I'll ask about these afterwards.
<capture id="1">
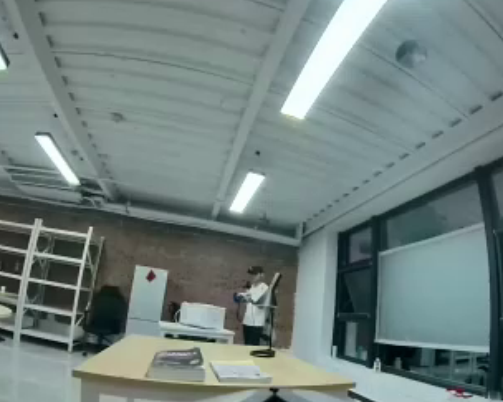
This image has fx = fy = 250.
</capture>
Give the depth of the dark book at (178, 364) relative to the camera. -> 66 cm
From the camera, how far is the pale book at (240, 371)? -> 76 cm
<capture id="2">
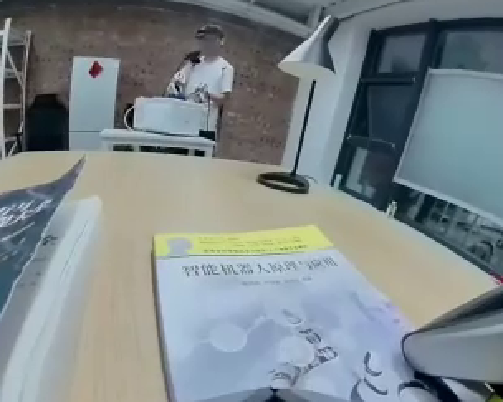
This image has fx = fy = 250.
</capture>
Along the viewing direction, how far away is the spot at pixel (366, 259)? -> 32 cm
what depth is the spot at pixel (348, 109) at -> 317 cm
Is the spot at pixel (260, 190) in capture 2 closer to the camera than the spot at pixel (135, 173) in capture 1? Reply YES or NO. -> YES
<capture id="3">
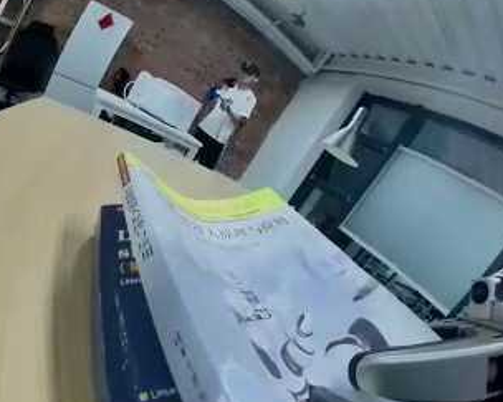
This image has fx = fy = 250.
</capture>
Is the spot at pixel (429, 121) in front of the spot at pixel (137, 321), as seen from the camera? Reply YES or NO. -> NO
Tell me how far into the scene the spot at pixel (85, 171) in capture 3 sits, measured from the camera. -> 38 cm
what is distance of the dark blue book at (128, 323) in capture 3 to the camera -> 12 cm
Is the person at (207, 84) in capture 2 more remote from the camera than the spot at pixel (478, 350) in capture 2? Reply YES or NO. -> YES
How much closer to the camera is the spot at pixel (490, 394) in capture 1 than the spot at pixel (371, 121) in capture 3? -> 219 cm
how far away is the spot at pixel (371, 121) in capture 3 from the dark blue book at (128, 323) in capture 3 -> 382 cm
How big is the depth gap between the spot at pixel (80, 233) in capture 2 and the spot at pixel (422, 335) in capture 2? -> 7 cm
